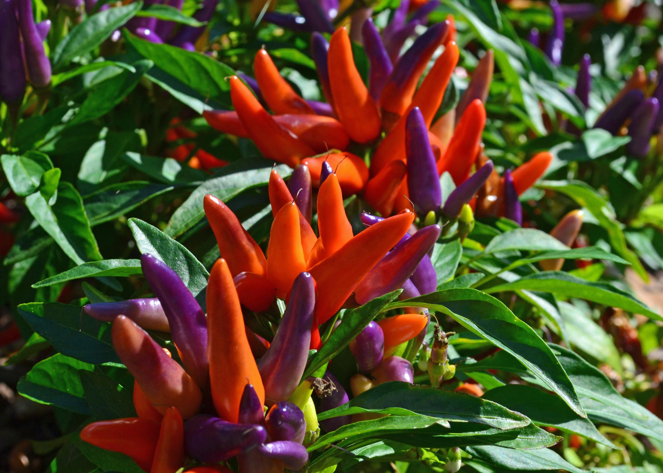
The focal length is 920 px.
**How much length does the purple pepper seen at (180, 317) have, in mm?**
43

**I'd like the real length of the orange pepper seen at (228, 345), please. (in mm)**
48

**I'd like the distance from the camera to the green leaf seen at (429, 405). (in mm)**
291

